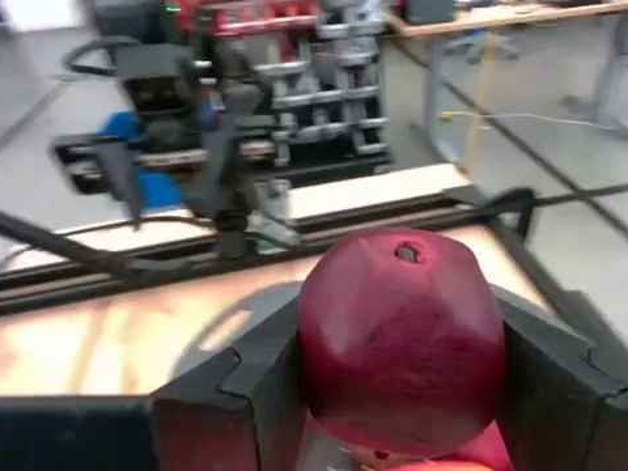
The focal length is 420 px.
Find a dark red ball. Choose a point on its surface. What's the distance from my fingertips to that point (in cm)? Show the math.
Where the fingertips would meet: at (391, 309), depth: about 10.9 cm
Dark red ball: at (402, 338), depth: about 7.2 cm
Forward = object depth - fingertip depth = 7.2 - 10.9 = -3.7 cm
Right of the fingertips: about -0.2 cm
Down from the fingertips: about -0.1 cm
Straight-line distance = sqrt(forward^2 + right^2 + down^2) = sqrt((-3.7)^2 + (-0.2)^2 + (-0.1)^2) = 3.7 cm
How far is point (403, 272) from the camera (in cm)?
7.6
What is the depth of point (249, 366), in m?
0.067
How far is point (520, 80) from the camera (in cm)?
340.8
